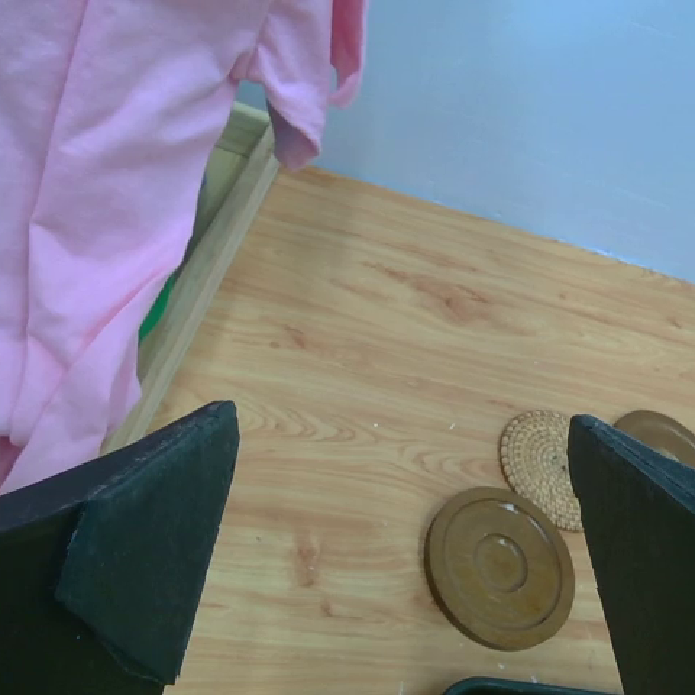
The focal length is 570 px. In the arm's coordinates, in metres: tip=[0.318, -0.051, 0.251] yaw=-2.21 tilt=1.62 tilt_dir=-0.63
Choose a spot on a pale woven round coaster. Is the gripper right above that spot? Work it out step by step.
Pale woven round coaster: pixel (535, 462)
Spot straight below the gripper: (270, 655)
Offset right in the picture ≈ 0.183 m
Offset up in the picture ≈ 0.158 m
Picture right, in the arm's axes = (cos(yaw), sin(yaw)) = (cos(-2.21), sin(-2.21)) = (-0.597, -0.803)
Picture up, in the arm's axes = (-sin(yaw), cos(yaw)) = (0.803, -0.597)
Move = offset right × picture right + offset up × picture up = 0.183 × (-0.597, -0.803) + 0.158 × (0.803, -0.597) = (0.018, -0.241) m
New position = tip + move = (0.318, -0.051) + (0.018, -0.241) = (0.336, -0.292) m
Distance to move = √(0.018² + (-0.241)²) = 0.242 m
Lined up (within 0.02 m)? 0.242 ≥ 0.02, so no
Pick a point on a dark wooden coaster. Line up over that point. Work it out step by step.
Dark wooden coaster: pixel (497, 558)
Spot straight below the gripper: (270, 655)
Offset right in the picture ≈ 0.143 m
Offset up in the picture ≈ 0.075 m
Picture right, in the arm's axes = (cos(yaw), sin(yaw)) = (cos(-2.21), sin(-2.21)) = (-0.597, -0.803)
Picture up, in the arm's axes = (-sin(yaw), cos(yaw)) = (0.803, -0.597)
Move = offset right × picture right + offset up × picture up = 0.143 × (-0.597, -0.803) + 0.075 × (0.803, -0.597) = (-0.025, -0.160) m
New position = tip + move = (0.318, -0.051) + (-0.025, -0.160) = (0.293, -0.211) m
Distance to move = √((-0.025)² + (-0.160)²) = 0.162 m
Already lined up (within 0.02 m)? 0.162 ≥ 0.02, so no
